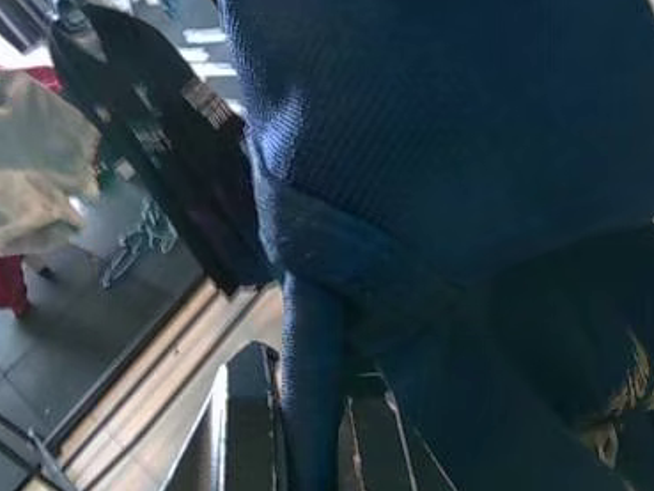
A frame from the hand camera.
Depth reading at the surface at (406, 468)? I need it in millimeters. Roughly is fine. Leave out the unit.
75
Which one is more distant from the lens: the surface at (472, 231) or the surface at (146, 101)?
surface at (146, 101)
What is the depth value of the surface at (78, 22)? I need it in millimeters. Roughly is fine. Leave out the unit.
1162
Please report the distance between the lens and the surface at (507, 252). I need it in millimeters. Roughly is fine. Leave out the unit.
102
